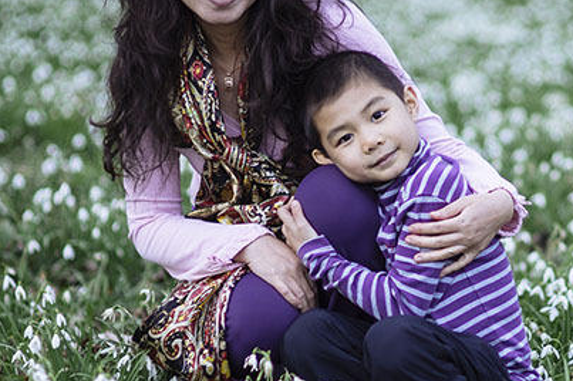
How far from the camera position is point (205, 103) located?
3755mm

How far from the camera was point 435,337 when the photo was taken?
10.1 feet

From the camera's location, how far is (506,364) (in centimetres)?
338

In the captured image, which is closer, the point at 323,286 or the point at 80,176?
the point at 323,286

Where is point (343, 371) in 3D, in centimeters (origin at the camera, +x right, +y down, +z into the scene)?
(20, 63, 329)

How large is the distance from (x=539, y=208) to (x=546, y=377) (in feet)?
6.99

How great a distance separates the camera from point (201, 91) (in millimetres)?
3760

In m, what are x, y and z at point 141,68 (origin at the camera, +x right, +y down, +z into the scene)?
(-0.54, -0.46, 3.75)

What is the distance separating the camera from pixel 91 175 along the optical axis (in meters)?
6.33

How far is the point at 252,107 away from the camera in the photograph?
3710mm

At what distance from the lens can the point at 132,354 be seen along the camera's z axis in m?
3.91

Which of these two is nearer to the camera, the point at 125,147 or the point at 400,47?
the point at 125,147

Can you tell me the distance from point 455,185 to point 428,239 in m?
0.28

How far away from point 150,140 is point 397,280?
1.21 meters

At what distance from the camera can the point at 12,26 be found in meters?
10.4

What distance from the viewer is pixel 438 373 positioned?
305 centimetres

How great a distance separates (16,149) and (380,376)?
4672 millimetres

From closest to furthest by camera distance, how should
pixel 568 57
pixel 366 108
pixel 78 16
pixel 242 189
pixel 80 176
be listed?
pixel 366 108
pixel 242 189
pixel 80 176
pixel 568 57
pixel 78 16

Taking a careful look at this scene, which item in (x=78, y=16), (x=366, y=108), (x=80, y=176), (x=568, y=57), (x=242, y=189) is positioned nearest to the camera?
(x=366, y=108)

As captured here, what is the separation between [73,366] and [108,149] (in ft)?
2.84

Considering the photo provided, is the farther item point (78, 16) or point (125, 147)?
point (78, 16)

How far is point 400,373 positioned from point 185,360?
3.06 ft

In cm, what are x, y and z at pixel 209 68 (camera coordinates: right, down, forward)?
(-29, -47, 377)
